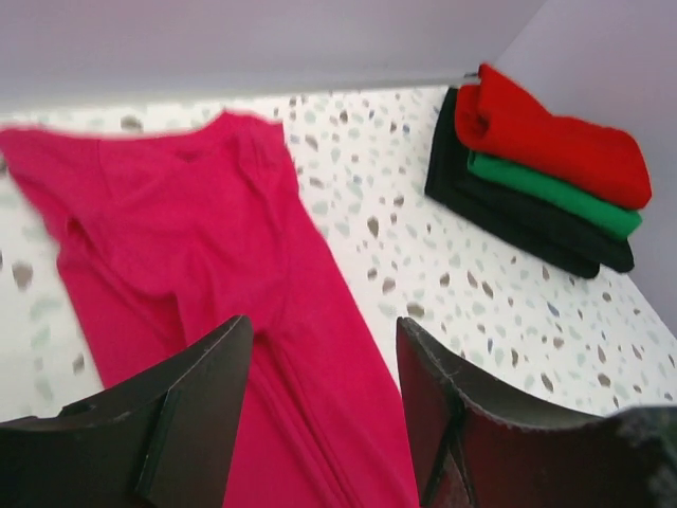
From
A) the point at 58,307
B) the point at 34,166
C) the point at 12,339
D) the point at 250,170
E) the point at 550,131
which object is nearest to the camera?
the point at 12,339

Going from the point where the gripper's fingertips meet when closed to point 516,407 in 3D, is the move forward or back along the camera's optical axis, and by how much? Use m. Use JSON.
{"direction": "back", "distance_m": 0.078}

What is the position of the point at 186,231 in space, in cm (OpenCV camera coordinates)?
(-13.5, -2.2, 35.0)

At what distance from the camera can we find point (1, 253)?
0.965ft

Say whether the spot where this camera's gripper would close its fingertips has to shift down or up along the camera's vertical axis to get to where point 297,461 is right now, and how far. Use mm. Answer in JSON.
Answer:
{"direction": "down", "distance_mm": 125}

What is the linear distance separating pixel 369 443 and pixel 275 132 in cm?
31.2

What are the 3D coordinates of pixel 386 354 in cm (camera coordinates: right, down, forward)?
(3.9, 9.0, 38.7)

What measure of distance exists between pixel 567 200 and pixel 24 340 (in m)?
0.54

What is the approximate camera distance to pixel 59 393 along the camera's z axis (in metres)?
0.27

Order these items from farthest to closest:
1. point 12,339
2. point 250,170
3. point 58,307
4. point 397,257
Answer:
1. point 397,257
2. point 250,170
3. point 58,307
4. point 12,339

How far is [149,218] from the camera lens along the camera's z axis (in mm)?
339

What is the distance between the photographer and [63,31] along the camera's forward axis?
342mm

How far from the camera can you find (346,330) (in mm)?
370

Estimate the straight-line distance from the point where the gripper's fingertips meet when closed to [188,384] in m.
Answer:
0.07

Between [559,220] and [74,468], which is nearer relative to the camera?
[74,468]

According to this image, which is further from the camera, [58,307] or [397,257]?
[397,257]

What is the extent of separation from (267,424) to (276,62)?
0.41 metres

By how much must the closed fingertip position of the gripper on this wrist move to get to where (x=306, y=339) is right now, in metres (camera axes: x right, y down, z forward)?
(-0.024, 0.044, 0.196)

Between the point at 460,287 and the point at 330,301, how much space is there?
17.0cm

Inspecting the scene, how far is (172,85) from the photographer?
1.420 ft

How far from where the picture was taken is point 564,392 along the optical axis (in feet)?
1.50

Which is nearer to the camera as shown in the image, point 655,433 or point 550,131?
point 655,433

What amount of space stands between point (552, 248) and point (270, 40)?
42.9 cm

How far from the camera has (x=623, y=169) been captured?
0.49 metres

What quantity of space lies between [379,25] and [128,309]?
457mm

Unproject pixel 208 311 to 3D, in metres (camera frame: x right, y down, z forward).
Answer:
(-0.104, 0.041, 0.314)

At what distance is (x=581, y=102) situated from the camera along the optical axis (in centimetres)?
65.5
